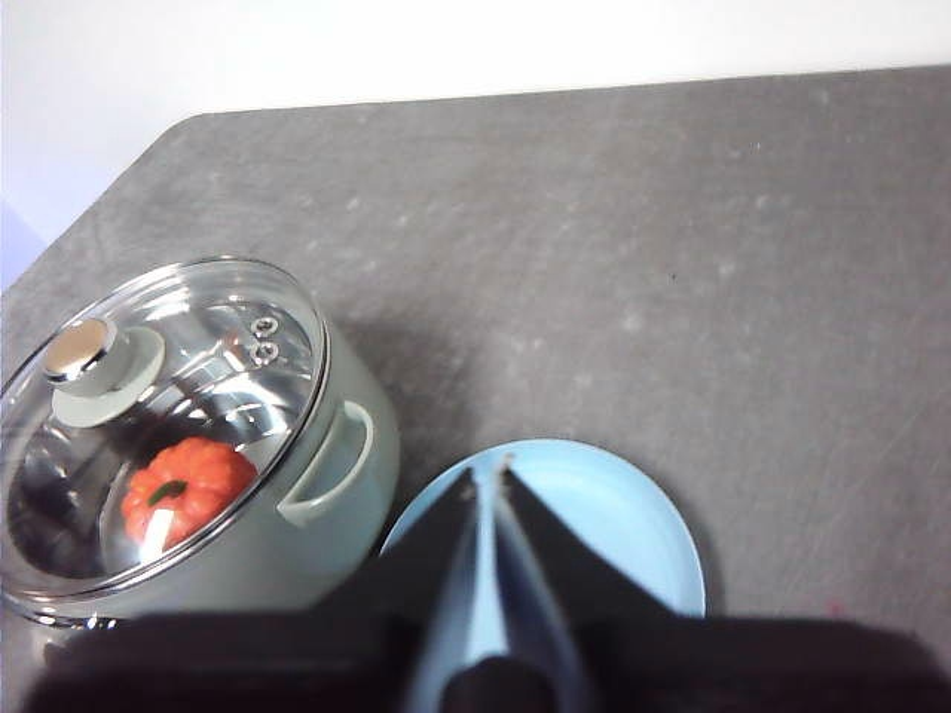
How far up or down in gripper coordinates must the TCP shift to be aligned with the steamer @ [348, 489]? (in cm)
down by 12.2
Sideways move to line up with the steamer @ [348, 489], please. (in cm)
left by 7.3
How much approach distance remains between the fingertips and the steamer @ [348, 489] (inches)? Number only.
7.4
